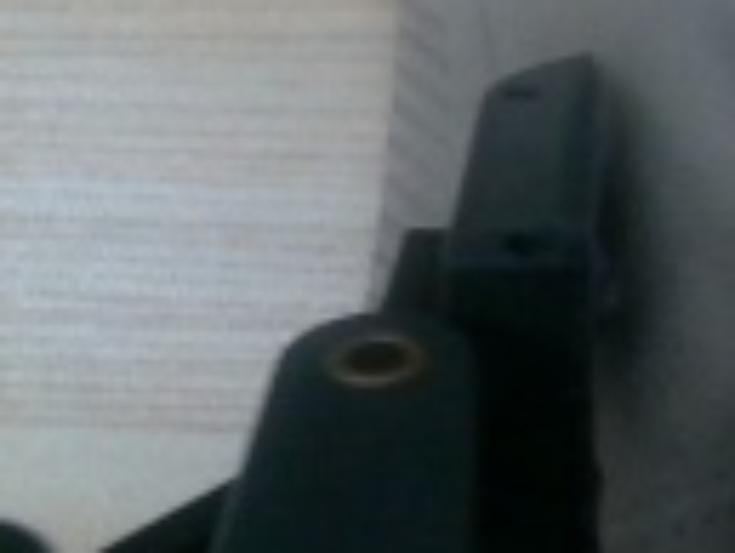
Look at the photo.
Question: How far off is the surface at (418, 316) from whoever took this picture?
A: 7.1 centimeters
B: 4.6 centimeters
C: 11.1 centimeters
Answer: A

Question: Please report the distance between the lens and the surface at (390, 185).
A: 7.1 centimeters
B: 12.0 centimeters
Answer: B

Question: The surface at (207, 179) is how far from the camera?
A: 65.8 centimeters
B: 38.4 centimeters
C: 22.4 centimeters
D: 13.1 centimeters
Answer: D

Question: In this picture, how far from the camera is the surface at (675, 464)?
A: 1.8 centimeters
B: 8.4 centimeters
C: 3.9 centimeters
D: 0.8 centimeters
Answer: B

